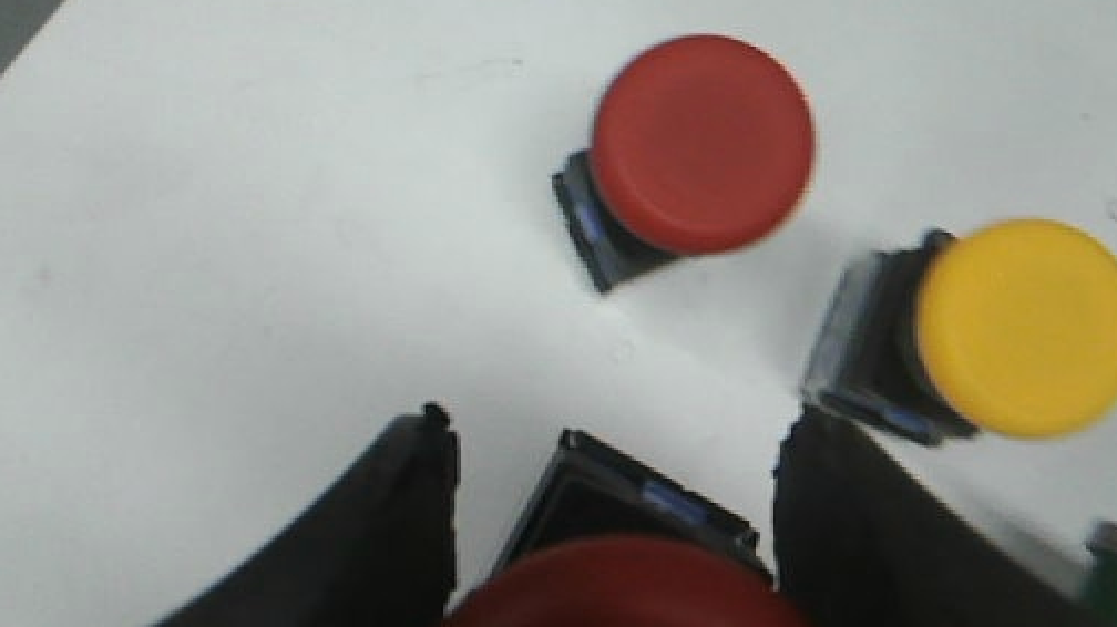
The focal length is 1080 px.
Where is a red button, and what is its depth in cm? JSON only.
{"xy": [703, 134], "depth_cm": 17.7}
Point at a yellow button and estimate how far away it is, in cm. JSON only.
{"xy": [1029, 329], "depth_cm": 17.9}
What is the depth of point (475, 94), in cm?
24.9
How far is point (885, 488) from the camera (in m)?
0.105
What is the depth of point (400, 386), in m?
0.238
